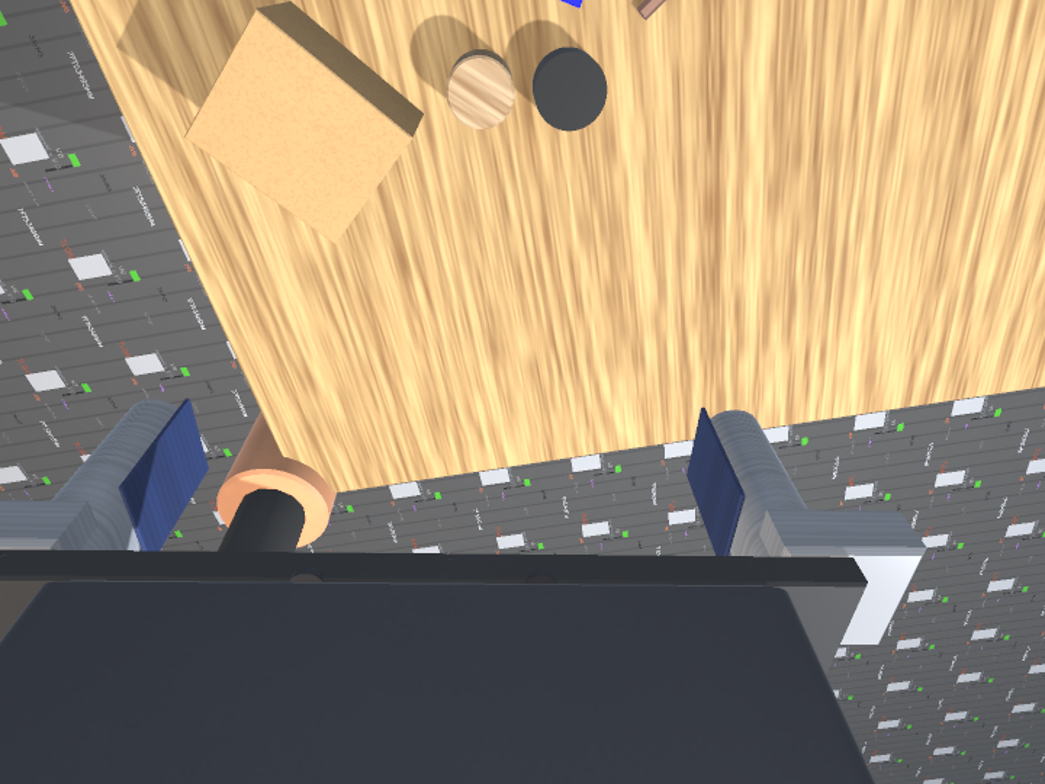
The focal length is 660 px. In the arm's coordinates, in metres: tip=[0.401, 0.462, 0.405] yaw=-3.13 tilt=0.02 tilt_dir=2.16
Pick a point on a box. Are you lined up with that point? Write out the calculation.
Box: at (304, 119)
Going straight down, the gripper lands at: (479, 129)
Offset right in the picture ≈ -0.088 m
Offset up in the picture ≈ 0.015 m
Picture right, in the arm's axes = (cos(yaw), sin(yaw)) = (cos(-3.13), sin(-3.13)) = (-1.000, -0.012)
Picture up, in the arm's axes = (-sin(yaw), cos(yaw)) = (0.012, -1.000)
Move = offset right × picture right + offset up × picture up = -0.088 × (-1.000, -0.012) + 0.015 × (0.012, -1.000) = (0.088, -0.014) m
Goal = tip + move = (0.401, 0.462) + (0.088, -0.014) = (0.489, 0.448) m
Distance to move = √(0.088² + (-0.014)²) = 0.089 m
Lined up (within 0.02 m)? 0.089 ≥ 0.02, so no
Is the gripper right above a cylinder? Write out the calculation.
Cylinder: at (481, 89)
Going straight down, the gripper lands at: (479, 129)
Offset right in the picture ≈ 0.001 m
Offset up in the picture ≈ 0.028 m
Picture right, in the arm's axes = (cos(yaw), sin(yaw)) = (cos(-3.13), sin(-3.13)) = (-1.000, -0.012)
Picture up, in the arm's axes = (-sin(yaw), cos(yaw)) = (0.012, -1.000)
Move = offset right × picture right + offset up × picture up = 0.001 × (-1.000, -0.012) + 0.028 × (0.012, -1.000) = (-0.001, -0.028) m
Goal = tip + move = (0.401, 0.462) + (-0.001, -0.028) = (0.400, 0.434) m
Distance to move = √((-0.001)² + (-0.028)²) = 0.028 m
Lined up (within 0.02 m)? 0.028 ≥ 0.02, so no
